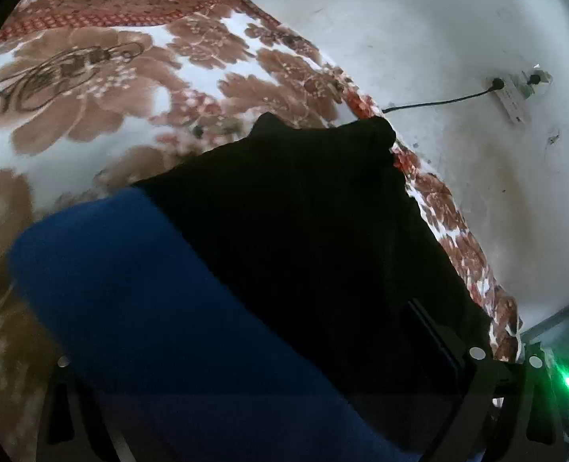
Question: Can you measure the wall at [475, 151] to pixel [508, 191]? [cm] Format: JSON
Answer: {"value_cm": 20.1}

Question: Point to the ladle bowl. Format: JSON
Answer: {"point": null}

